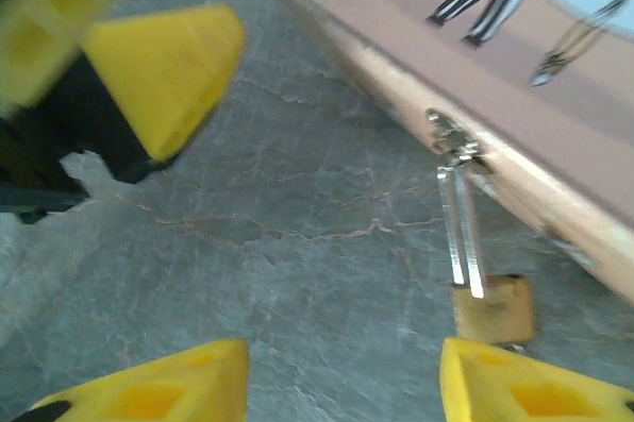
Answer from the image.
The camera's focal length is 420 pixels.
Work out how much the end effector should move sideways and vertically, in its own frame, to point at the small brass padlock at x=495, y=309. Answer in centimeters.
5.9 centimeters right and 3.7 centimeters down
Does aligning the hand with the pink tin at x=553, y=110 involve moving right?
yes
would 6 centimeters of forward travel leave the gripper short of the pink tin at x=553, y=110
no
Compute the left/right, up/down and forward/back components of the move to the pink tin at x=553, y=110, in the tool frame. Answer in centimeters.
5.5 centimeters right, 4.7 centimeters up and 4.0 centimeters forward
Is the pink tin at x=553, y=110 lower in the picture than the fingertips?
no
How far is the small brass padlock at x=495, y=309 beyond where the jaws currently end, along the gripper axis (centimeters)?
approx. 5.9 centimeters
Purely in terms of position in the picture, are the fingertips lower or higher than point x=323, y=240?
lower
